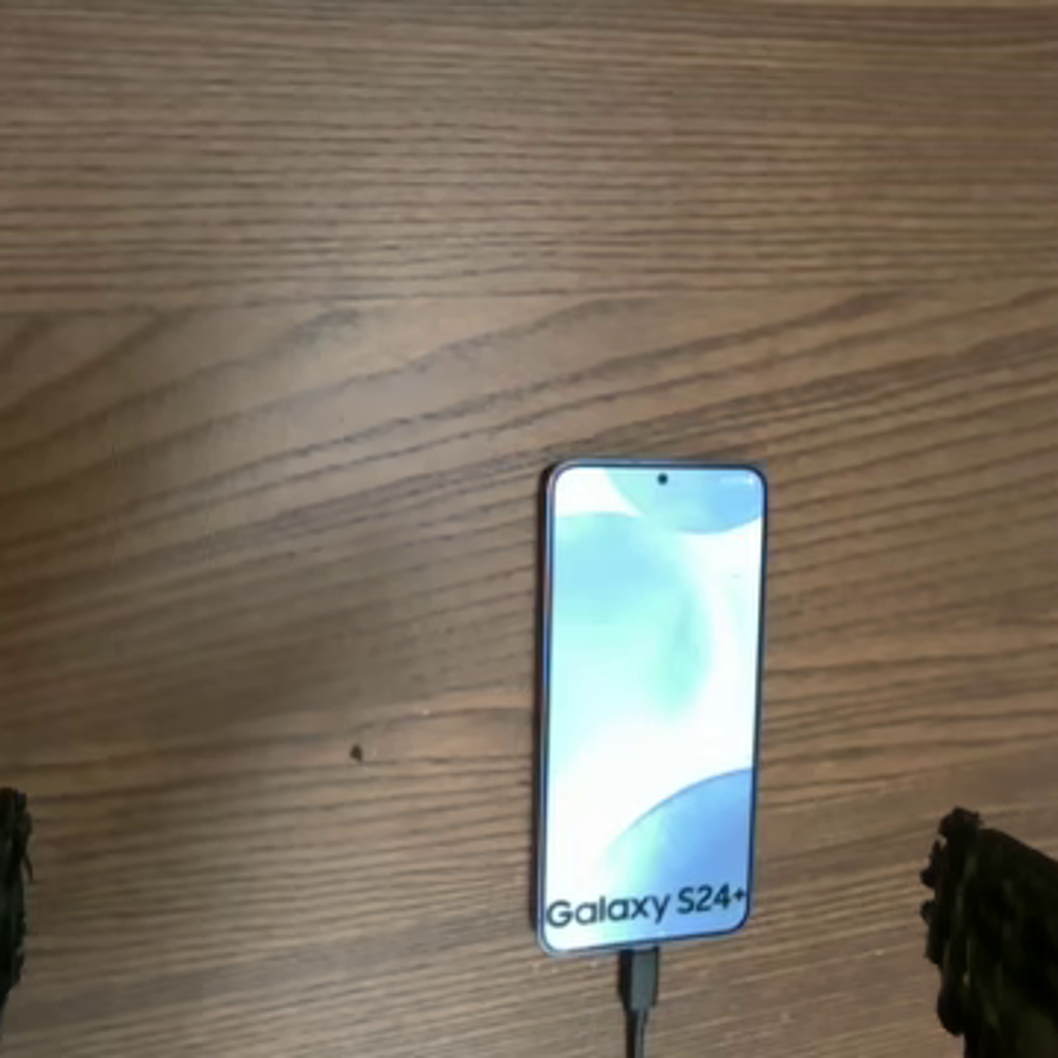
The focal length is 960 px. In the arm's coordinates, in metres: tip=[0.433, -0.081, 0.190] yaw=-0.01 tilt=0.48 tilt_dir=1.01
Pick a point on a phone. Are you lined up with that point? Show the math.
Phone: pixel (650, 648)
Where the gripper would land: (308, 611)
Error right in the image ≈ 0.107 m
Error up in the image ≈ -0.013 m
Image right, in the arm's axes = (cos(yaw), sin(yaw)) = (cos(-0.01), sin(-0.01)) = (1.000, -0.010)
Image up, in the arm's axes = (-sin(yaw), cos(yaw)) = (0.010, 1.000)
Move = error right · image right + error up · image up = 0.107 · (1.000, -0.010) + (-0.013) · (0.010, 1.000) = (0.107, -0.014) m
Target = tip + move = (0.433, -0.081) + (0.107, -0.014) = (0.540, -0.095) m
Distance to move = √(0.107² + (-0.014)²) = 0.108 m
Lined up (within 0.02 m)? 0.108 ≥ 0.02, so no
